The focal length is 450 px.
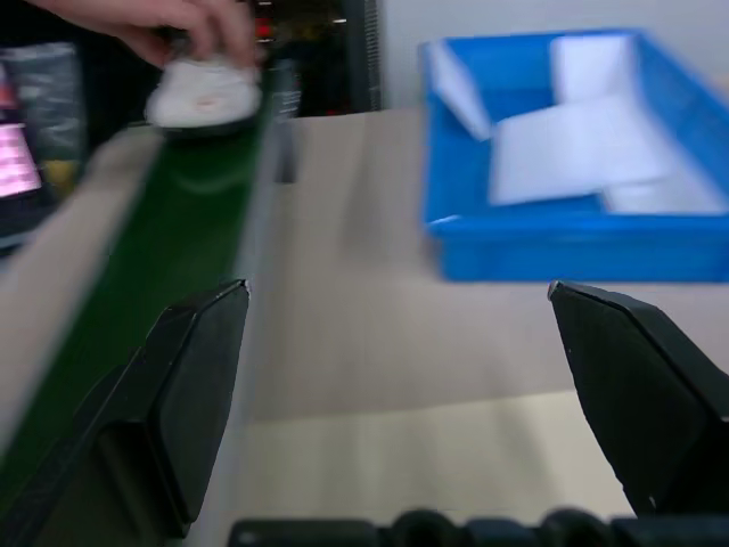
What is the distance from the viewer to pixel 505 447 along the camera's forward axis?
0.774ft

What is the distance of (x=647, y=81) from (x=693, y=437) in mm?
500

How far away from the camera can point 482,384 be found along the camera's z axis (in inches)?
10.55

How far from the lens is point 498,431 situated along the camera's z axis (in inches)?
9.58

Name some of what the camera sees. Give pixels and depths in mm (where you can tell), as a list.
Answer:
- green conveyor belt (172, 239)
- shoe (206, 91): 314 mm

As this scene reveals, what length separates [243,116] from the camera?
315mm

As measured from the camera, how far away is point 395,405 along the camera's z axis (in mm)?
266

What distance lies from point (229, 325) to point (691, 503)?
0.081 meters

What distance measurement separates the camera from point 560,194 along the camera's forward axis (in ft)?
1.170

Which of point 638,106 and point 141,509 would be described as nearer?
point 141,509

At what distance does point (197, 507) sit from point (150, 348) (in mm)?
27

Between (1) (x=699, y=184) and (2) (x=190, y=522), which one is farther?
(1) (x=699, y=184)

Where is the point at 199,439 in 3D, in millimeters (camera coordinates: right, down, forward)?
(-26, 26, 72)

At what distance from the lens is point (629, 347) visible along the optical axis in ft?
0.246

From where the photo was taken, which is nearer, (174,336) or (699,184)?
(174,336)

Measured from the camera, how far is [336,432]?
25.6 centimetres

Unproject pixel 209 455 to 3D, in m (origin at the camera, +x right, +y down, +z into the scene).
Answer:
(-0.026, 0.030, 0.076)

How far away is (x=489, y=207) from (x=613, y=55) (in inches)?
9.80
